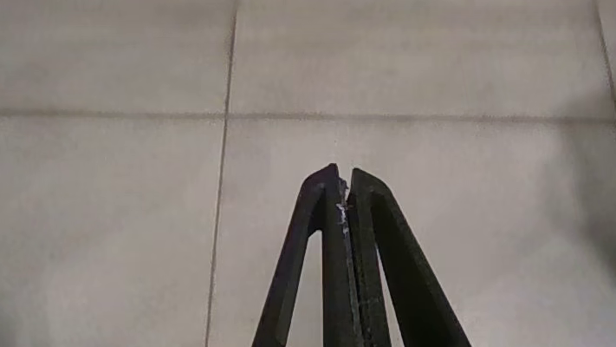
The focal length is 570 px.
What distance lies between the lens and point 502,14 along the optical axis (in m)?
0.94

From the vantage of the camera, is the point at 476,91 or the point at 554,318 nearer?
the point at 554,318

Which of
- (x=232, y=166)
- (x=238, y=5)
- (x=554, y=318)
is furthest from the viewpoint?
(x=238, y=5)

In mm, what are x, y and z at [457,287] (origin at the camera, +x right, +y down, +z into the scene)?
(203, 154, 767)

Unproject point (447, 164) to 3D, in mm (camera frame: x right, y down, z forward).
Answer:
(205, -14, 842)

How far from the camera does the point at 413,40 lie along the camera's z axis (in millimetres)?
928

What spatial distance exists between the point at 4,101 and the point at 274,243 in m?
0.49

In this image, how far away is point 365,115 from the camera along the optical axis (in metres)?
0.88

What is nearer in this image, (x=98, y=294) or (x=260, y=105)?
(x=98, y=294)

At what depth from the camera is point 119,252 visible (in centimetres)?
79.3

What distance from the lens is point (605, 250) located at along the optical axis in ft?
2.58

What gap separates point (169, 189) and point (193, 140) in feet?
0.28

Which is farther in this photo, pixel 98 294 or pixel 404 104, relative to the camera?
pixel 404 104

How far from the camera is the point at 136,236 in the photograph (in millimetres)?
802

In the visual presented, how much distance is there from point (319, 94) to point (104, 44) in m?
0.36

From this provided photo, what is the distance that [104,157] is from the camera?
85.2 centimetres

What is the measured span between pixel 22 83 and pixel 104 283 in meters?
0.37

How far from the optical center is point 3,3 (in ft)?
3.18

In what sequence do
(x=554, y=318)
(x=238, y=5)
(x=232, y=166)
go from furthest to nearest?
(x=238, y=5)
(x=232, y=166)
(x=554, y=318)

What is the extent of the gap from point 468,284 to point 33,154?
66.6 centimetres

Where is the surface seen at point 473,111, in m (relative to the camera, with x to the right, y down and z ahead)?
(0.252, -0.094, 0.876)

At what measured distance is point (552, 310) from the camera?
0.75m

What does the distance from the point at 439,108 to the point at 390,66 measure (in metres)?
0.10
